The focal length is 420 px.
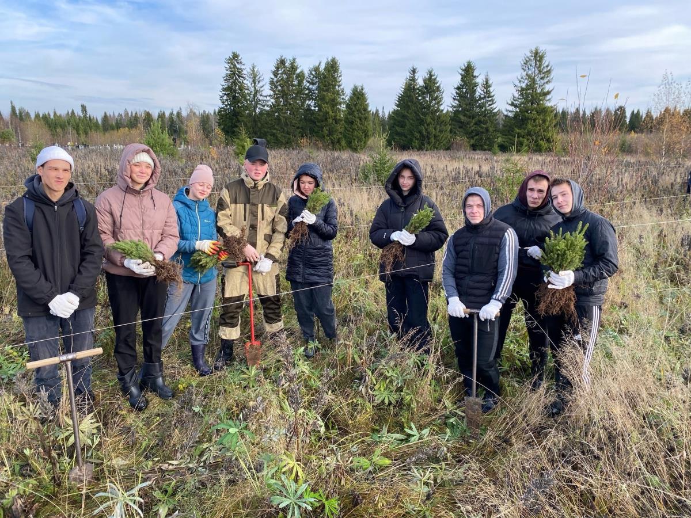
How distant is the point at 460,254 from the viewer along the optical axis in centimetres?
304

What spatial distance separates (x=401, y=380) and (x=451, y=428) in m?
0.46

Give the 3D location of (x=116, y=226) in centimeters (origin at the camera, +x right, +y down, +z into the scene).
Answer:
(-164, -23, 297)

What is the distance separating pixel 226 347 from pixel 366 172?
22.0ft

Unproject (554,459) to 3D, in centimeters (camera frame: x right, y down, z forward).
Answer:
(120, 115, 239)

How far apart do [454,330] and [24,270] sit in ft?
9.34

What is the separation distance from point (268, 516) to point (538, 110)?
84.5ft

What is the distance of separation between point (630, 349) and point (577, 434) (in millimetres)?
1071

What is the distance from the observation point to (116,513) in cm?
187

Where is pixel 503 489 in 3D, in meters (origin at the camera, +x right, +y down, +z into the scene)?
(0.82, 1.19, 2.15)

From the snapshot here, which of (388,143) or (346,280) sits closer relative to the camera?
(346,280)

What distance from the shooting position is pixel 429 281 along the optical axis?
11.4ft

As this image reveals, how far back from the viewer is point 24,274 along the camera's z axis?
248 cm

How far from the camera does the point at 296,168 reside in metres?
11.4

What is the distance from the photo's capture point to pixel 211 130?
3419 cm

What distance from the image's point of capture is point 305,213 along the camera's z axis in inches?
135

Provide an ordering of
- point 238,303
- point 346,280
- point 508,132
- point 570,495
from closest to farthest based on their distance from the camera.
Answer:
1. point 570,495
2. point 238,303
3. point 346,280
4. point 508,132

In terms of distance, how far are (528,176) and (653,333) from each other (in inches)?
71.2

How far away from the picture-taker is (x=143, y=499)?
209cm

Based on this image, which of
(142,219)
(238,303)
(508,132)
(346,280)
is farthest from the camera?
(508,132)

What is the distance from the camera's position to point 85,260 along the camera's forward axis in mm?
2730

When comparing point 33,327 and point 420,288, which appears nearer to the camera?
point 33,327

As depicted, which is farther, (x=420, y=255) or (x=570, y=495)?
(x=420, y=255)
